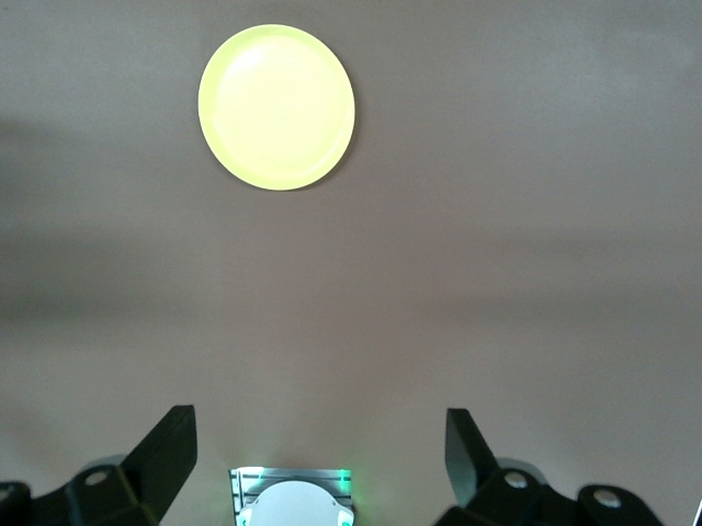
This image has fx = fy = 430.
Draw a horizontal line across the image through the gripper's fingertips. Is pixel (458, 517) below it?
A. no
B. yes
B.
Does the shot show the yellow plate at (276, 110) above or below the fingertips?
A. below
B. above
B.
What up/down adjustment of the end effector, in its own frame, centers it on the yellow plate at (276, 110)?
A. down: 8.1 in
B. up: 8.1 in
B.
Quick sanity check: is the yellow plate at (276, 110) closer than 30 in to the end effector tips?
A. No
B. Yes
B.
